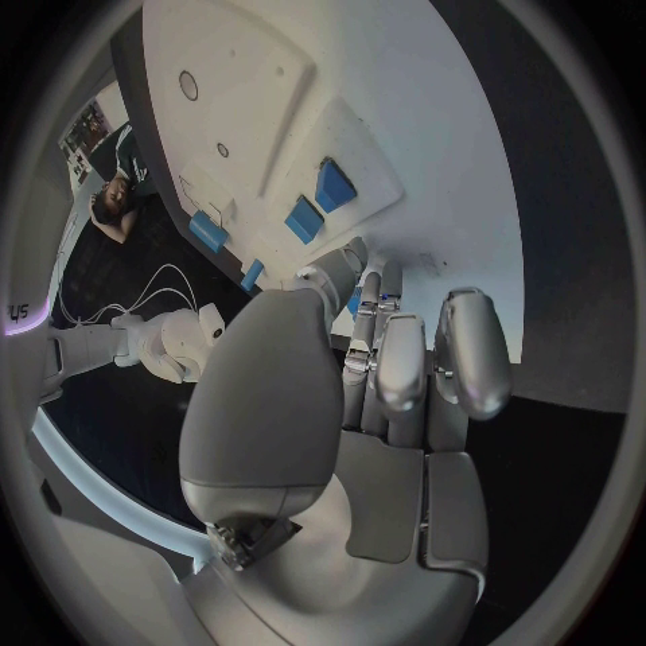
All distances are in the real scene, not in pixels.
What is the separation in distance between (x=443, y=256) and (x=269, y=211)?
14.4 centimetres

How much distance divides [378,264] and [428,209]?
0.200ft

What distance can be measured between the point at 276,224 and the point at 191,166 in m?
0.12

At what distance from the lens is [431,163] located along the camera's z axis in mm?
63

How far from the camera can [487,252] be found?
77 millimetres

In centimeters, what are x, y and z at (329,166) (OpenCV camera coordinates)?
(0.2, -6.5, 8.2)

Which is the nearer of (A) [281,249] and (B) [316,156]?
(B) [316,156]

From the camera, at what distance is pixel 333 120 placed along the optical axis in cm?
6.6

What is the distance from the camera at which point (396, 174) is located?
0.08 m

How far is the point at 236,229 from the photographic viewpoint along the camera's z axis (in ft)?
0.73

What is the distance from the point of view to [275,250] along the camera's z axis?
0.21 metres

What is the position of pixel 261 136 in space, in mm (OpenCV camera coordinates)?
(-40, -94, 88)

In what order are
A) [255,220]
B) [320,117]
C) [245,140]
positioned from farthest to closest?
[255,220] > [245,140] > [320,117]

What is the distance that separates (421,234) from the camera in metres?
0.10

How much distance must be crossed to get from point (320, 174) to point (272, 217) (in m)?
0.09

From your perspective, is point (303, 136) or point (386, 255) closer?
point (303, 136)

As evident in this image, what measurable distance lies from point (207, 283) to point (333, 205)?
1069 millimetres

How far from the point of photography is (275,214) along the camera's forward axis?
0.15 metres

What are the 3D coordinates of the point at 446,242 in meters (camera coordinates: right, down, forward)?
(0.071, -0.039, 0.092)

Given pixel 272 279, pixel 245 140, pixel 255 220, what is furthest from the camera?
pixel 272 279

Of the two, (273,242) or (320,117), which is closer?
(320,117)

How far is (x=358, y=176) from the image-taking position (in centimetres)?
8.5

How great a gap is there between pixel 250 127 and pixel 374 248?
108 mm
